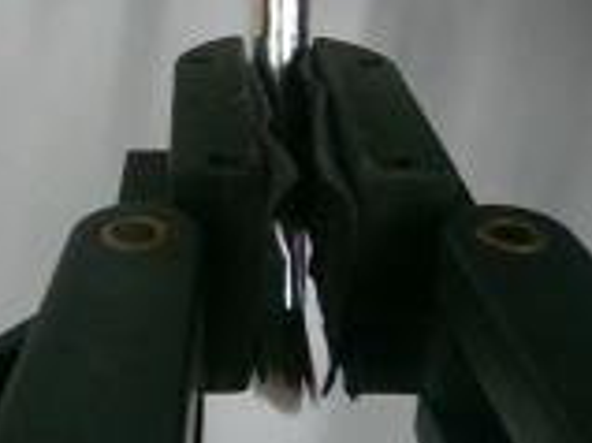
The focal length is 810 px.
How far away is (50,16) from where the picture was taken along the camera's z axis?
0.157m

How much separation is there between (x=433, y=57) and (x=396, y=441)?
0.085 metres

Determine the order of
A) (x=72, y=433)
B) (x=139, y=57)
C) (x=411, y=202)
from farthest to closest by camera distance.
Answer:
(x=139, y=57) → (x=411, y=202) → (x=72, y=433)

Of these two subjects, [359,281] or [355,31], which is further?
[355,31]

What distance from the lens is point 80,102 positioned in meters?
0.162

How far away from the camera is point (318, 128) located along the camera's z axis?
95 mm

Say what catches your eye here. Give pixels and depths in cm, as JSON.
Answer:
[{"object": "pen", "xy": [281, 16], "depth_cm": 9.6}]

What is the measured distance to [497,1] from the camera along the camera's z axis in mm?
166

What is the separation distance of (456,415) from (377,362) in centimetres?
1.0

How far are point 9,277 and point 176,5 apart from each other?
0.068 meters

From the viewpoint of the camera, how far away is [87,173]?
166mm

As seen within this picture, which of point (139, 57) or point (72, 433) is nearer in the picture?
point (72, 433)

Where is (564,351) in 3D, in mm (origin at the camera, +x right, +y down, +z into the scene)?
(20, 10, 65)

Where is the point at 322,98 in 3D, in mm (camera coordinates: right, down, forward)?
(3, -15, 97)

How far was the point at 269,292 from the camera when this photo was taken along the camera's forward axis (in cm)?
9.3

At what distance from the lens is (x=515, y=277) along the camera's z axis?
73 millimetres

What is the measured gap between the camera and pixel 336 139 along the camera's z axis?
93 mm
